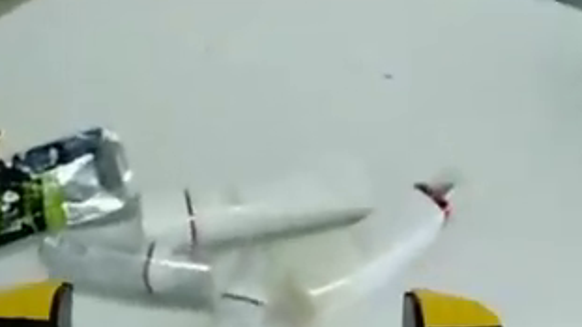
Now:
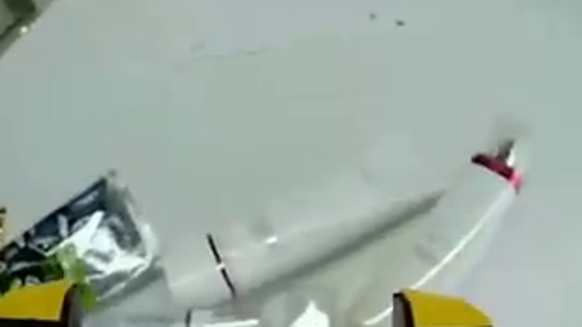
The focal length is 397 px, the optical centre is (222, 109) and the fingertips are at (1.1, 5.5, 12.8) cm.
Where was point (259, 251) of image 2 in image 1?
[224, 214]
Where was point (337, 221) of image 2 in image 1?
[290, 209]
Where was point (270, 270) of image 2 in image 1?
[229, 231]
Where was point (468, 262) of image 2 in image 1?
[396, 266]
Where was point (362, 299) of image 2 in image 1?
[297, 273]
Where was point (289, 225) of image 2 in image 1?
[252, 200]
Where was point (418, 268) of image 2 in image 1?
[356, 259]
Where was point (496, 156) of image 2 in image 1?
[437, 189]
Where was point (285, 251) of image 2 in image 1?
[245, 220]
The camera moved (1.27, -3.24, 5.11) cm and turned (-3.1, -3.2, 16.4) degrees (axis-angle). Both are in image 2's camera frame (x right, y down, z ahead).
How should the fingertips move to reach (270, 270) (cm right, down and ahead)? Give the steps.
In image 1: (229, 231)
Lens distortion: too large to triangulate
Depth by eye ≈ 21.6 cm
Right of the camera ≈ 2.8 cm
Down from the camera ≈ 9.4 cm
From the fingertips = (right, down, depth) − fingertips = (2.8, 9.4, 21.6) − (1.1, 5.5, 12.8) = (1.7, 3.9, 8.8) cm
Would closing now pinch that exact spot? no
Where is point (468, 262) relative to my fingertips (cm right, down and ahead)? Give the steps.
In image 1: (396, 266)
Lens distortion: too large to triangulate
Depth by eye ≈ 16.8 cm
Right of the camera ≈ 12.9 cm
Down from the camera ≈ 8.1 cm
From the fingertips = (right, down, depth) − fingertips = (12.9, 8.1, 16.8) − (1.1, 5.5, 12.8) = (11.8, 2.6, 4.0) cm
Would closing now pinch that exact spot? no
